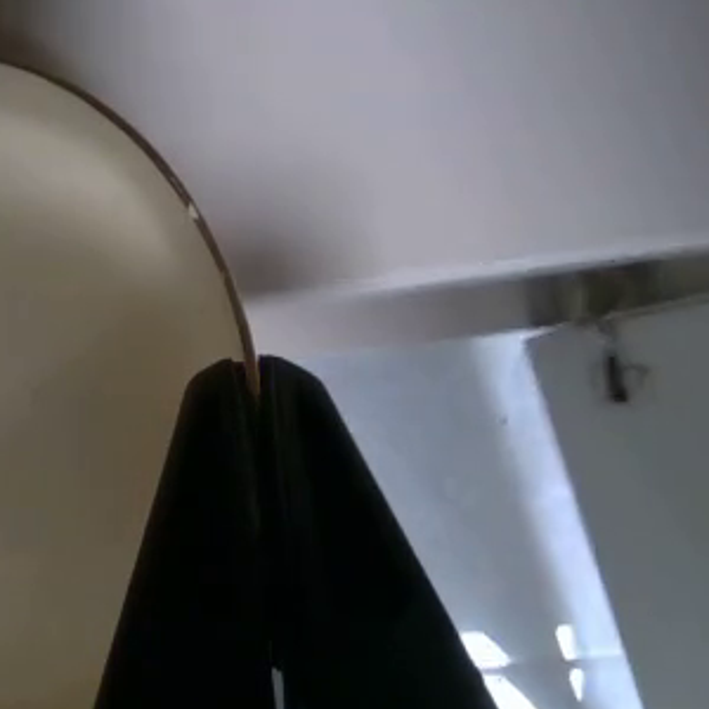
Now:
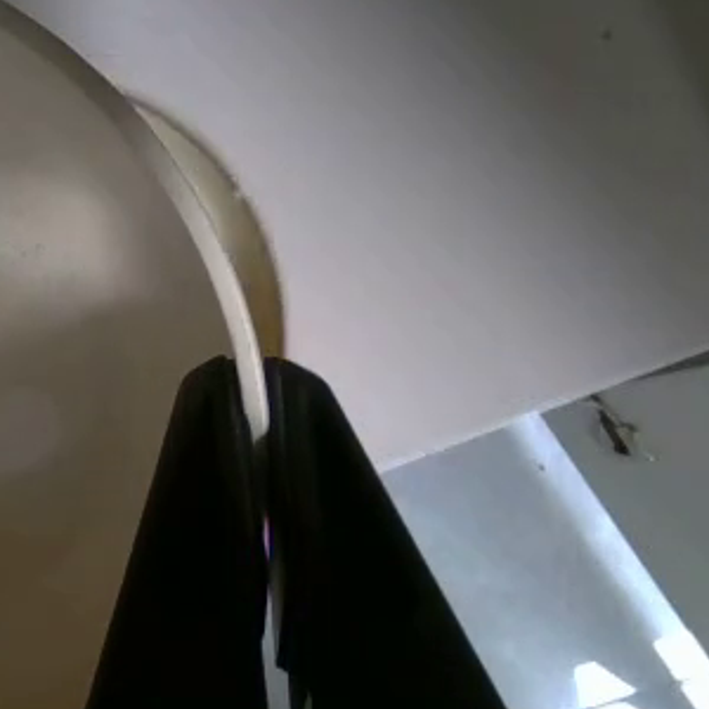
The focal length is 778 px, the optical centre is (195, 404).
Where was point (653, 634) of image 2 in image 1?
[567, 616]
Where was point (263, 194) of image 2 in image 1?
out of view
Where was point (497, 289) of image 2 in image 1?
[598, 117]
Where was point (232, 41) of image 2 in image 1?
out of view
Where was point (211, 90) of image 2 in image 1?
out of view
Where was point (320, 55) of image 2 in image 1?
out of view
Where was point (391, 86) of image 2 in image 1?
out of view
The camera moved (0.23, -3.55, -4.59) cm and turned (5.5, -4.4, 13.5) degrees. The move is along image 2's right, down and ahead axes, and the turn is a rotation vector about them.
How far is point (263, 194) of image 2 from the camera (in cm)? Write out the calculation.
Match in image 1: out of view, so can't triangulate
Estimated depth ≈ 22.6 cm
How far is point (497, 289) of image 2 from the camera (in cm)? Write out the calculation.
Match in image 1: (598, 117)
Lens distortion: small
Without the rotation = (598, 117) rotated by (-5.5, 4.4, -13.5) degrees = (589, 97)
Shift in y = 97 − 289 = -192 px
Pixels from centre = 97 − 404 = -307 px
Depth = (focal length × move down − pixels from centre × move ahead) ÷ shift = (778 × (-3.55) − (-307) × (-4.59)) ÷ (-192) = (-2761.9 − 1409.13) ÷ (-192) = -4171.03 ÷ (-192) = 21.7 cm
